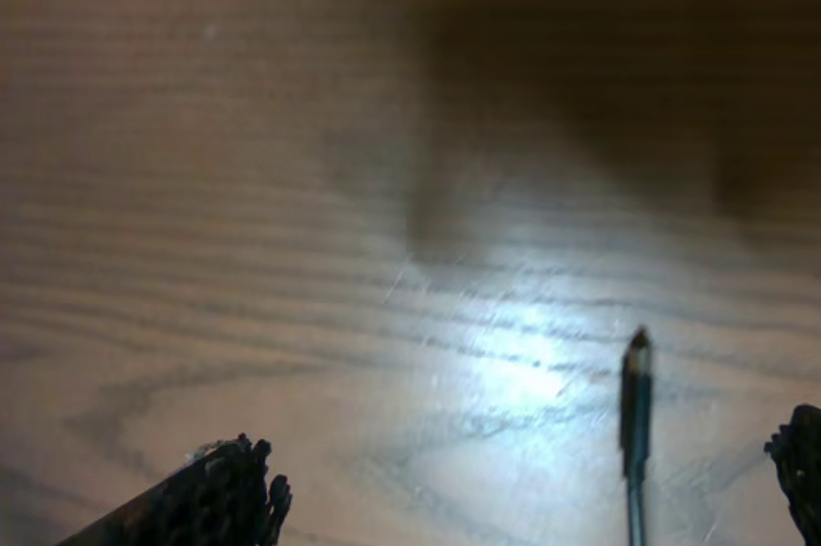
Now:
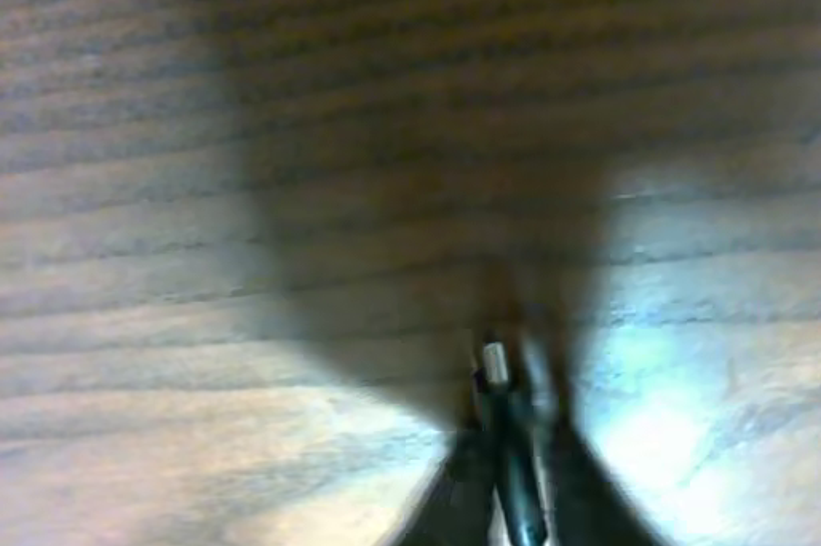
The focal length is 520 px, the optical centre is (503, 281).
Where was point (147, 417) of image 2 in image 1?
[414, 361]
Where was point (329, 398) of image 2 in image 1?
[527, 372]
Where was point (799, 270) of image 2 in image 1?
[811, 349]
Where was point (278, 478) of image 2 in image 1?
[467, 424]
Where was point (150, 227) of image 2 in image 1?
[482, 253]
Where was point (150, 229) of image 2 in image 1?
[482, 254]
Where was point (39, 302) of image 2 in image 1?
[400, 279]
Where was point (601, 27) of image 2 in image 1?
[730, 210]
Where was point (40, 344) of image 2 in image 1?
[384, 302]
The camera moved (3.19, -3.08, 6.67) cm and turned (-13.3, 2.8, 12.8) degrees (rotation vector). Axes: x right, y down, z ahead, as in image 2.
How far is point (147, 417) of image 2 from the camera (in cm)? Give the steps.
Match in image 1: (414, 361)
Lens distortion: small
Corrected for the turn = (414, 361) rotated by (13.3, -2.8, -12.8) degrees = (396, 261)
Shift in x = 396 - 147 = 249 px
Pixels from centre = 396 - 503 = -107 px
Depth = (focal length * move right - pixels from centre * move ahead) / shift = (520 * 3.19 - (-107) * 6.67) / 249 = (1658.8 - (-713.69)) / 249 = 2372.49 / 249 = 9.5 cm
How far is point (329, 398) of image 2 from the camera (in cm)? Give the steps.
Match in image 1: (527, 372)
Lens distortion: small
Corrected for the turn = (527, 372) rotated by (13.3, -2.8, -12.8) degrees = (507, 247)
Shift in x = 507 - 329 = 178 px
Pixels from centre = 507 - 503 = 4 px
Depth = (focal length * move right - pixels from centre * move ahead) / shift = (520 * 3.19 - 4 * 6.67) / 178 = (1658.8 - 26.68) / 178 = 1632.12 / 178 = 9.2 cm
